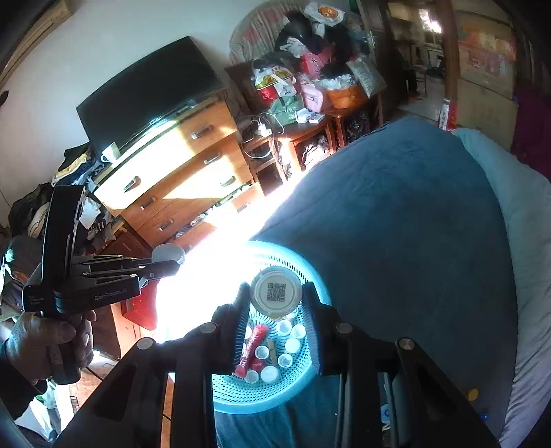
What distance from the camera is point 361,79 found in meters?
1.25

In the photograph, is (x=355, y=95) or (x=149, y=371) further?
(x=355, y=95)

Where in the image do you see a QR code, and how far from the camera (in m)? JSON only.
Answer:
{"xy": [276, 290], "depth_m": 0.114}

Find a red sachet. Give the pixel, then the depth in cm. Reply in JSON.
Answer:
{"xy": [251, 350], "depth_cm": 40.0}

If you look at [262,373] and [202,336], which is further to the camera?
[262,373]

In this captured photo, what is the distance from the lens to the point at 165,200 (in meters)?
1.08

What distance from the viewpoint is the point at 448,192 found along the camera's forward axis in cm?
51.7

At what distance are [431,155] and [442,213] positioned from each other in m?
0.33

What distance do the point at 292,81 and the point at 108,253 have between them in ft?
5.38

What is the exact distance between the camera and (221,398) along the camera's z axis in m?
0.28

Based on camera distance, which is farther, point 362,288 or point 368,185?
point 368,185

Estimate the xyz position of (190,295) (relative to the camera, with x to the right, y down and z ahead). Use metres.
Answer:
(-0.208, 0.153, 0.477)

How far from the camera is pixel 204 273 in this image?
503 millimetres

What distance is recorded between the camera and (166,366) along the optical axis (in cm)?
6.2

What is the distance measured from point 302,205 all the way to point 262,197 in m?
0.76

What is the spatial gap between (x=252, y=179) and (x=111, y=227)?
952 mm

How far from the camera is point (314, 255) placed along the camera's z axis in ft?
1.77

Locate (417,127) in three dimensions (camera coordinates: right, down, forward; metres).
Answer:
(0.711, -0.531, 0.786)

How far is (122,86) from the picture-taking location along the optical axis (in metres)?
0.75
